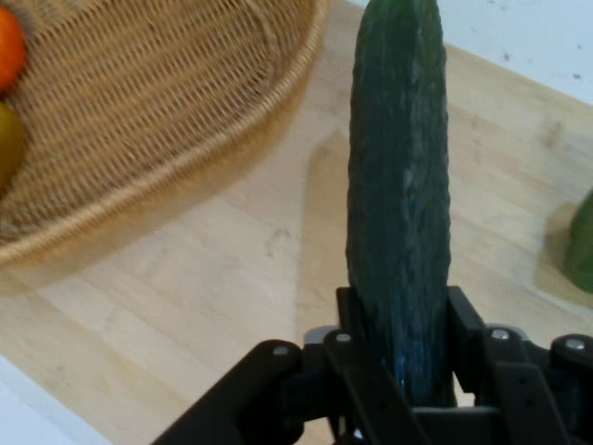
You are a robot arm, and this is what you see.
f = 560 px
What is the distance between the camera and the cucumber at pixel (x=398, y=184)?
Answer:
around 0.168 meters
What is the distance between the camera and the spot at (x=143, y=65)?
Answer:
around 0.430 meters
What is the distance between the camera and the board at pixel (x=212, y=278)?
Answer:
around 0.366 meters
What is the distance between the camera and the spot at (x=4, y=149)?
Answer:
around 0.384 meters
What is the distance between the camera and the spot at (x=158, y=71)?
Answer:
around 0.426 meters
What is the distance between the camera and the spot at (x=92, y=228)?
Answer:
around 0.321 meters
